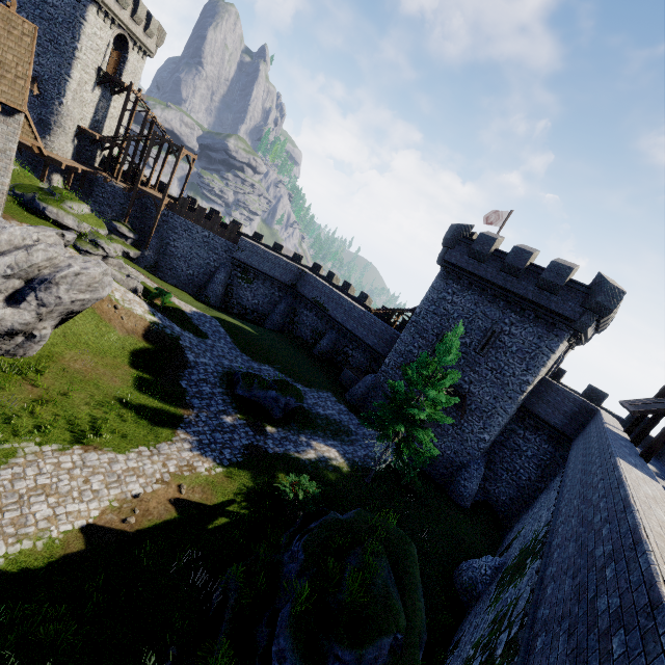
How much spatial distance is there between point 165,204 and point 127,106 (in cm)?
1378

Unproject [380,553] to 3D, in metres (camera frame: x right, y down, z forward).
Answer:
(1.68, 7.69, 11.58)

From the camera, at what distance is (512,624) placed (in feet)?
27.8

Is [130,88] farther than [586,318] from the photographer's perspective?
Yes

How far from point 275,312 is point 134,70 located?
104 ft

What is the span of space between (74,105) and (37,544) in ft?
131

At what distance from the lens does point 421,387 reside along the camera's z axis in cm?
1744

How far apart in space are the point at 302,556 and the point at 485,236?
22.4 metres

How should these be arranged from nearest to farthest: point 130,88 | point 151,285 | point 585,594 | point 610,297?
point 585,594 → point 610,297 → point 151,285 → point 130,88

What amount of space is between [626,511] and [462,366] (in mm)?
19797

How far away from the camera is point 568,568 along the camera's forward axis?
5824mm

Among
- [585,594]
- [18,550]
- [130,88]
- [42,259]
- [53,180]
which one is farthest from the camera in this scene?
[130,88]

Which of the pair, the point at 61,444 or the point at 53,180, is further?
the point at 53,180

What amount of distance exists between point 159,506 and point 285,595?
5.83 metres

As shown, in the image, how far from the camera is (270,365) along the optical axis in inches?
1083

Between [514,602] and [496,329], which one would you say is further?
[496,329]

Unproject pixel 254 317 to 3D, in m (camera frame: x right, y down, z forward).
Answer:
(-9.90, -1.90, 41.97)

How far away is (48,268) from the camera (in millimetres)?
12797

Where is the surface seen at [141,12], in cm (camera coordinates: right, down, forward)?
(-1944, -3258, 3391)

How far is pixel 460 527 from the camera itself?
67.6ft

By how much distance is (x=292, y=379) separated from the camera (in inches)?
1072

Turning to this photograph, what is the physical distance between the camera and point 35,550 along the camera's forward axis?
31.4 feet

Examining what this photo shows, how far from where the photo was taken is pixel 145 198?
37656mm
